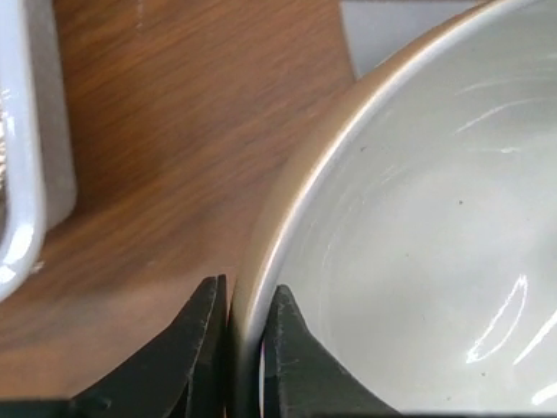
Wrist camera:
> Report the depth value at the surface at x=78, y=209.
The camera is 31.1 cm from the surface at x=78, y=209.
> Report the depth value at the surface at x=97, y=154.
The camera is 31.1 cm from the surface at x=97, y=154.
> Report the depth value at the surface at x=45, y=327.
The camera is 31.3 cm from the surface at x=45, y=327.
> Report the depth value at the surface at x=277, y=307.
The camera is 11.9 cm from the surface at x=277, y=307.
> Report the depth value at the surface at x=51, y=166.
The camera is 26.0 cm from the surface at x=51, y=166.
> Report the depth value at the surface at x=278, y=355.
The camera is 9.4 cm from the surface at x=278, y=355.
